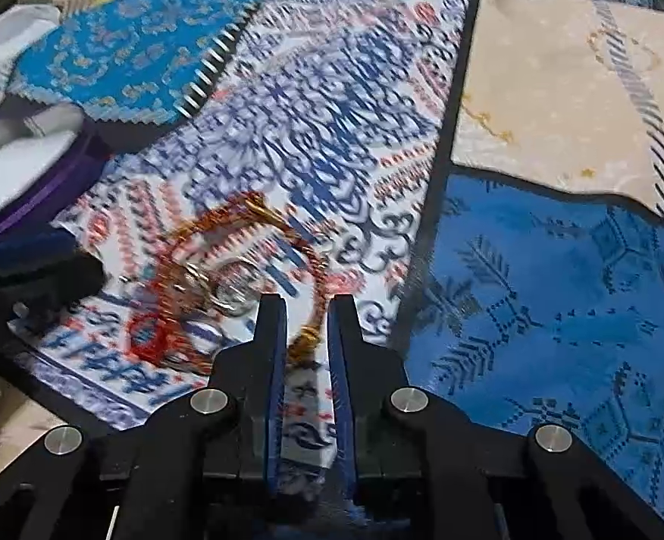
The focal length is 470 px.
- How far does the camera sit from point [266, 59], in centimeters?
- 28.4 cm
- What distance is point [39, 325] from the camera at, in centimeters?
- 15.0 cm
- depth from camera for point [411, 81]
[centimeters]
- 20.4 cm
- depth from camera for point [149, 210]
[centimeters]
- 18.1 cm
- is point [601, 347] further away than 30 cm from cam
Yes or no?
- no
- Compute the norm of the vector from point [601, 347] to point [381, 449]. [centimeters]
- 9.3 cm
